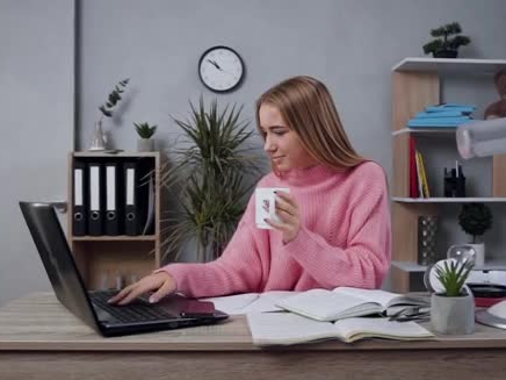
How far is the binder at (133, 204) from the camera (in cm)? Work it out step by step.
Endpoints: (129, 163), (134, 235)
Real size ≈ 34.0 cm
Size in pixels = √((134 − 129)² + (235 − 163)²) = 72 px
Focal length ≈ 650 px
Distance = focal length × real size / size in pixels = 650 × 34.0 / 72 = 306.9 cm
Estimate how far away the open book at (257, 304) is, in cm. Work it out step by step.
Endpoints: (212, 302), (299, 292)
Real size ≈ 19.8 cm
Size in pixels = √((299 − 212)² + (302 − 292)²) = 88 px
Distance = focal length × real size / size in pixels = 650 × 19.8 / 88 = 146.2 cm
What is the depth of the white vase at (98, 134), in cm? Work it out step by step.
Endpoints: (101, 121), (93, 151)
Real size ≈ 15.6 cm
Size in pixels = √((101 − 93)² + (151 − 121)²) = 31 px
Distance = focal length × real size / size in pixels = 650 × 15.6 / 31 = 327.1 cm
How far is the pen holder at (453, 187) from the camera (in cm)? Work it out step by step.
Endpoints: (450, 174), (450, 197)
Real size ≈ 12.2 cm
Size in pixels = 197 − 174 = 23 px
Distance = focal length × real size / size in pixels = 650 × 12.2 / 23 = 344.8 cm
